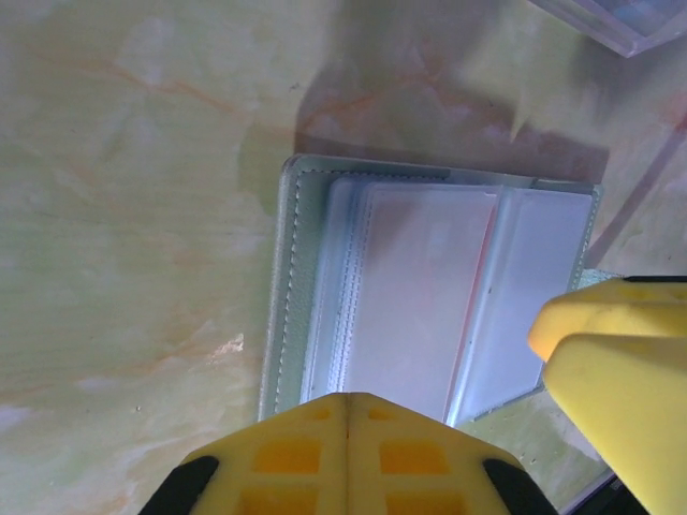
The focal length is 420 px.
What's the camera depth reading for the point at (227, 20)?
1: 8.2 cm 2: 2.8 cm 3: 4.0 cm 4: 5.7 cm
1
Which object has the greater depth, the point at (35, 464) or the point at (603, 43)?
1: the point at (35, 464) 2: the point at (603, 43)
2
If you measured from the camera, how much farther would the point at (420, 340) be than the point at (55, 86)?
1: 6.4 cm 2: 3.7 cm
1
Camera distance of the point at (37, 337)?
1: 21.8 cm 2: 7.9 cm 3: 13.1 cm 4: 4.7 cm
2
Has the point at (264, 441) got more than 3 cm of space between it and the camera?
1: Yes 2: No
1
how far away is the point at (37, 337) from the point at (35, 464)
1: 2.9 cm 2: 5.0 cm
1
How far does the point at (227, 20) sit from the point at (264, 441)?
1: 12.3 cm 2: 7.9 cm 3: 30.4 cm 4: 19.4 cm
2
